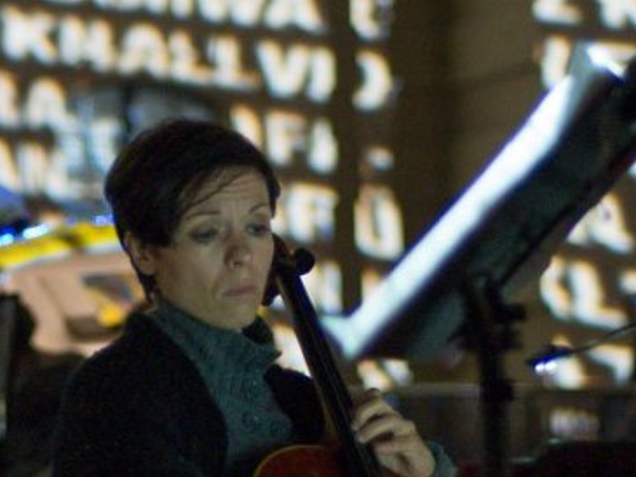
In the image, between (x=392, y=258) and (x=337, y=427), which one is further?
(x=392, y=258)

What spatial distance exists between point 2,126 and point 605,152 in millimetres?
12109

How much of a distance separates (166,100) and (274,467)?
12320 mm

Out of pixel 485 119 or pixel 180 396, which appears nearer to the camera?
pixel 180 396

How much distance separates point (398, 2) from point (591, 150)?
521 inches

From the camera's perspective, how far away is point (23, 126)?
15.4 metres

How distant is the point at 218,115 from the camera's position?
15994mm

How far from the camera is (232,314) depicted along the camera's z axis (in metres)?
3.83

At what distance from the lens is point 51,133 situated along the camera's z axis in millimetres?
15424

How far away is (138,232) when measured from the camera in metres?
3.86

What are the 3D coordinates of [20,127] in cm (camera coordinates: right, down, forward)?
(-195, -72, 1540)

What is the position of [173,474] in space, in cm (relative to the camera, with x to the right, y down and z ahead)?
(-21, 35, 350)

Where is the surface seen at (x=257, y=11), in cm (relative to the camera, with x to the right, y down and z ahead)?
(-42, -156, 1629)

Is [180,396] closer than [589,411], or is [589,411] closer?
[180,396]

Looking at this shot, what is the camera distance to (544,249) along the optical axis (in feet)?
11.6

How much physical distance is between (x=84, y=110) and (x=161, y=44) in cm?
75

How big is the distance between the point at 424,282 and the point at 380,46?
13.2 metres

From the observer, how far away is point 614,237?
52.1 feet

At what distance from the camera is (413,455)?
3.85 meters

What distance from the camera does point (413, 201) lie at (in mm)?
16390

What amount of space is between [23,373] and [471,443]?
6.25 meters
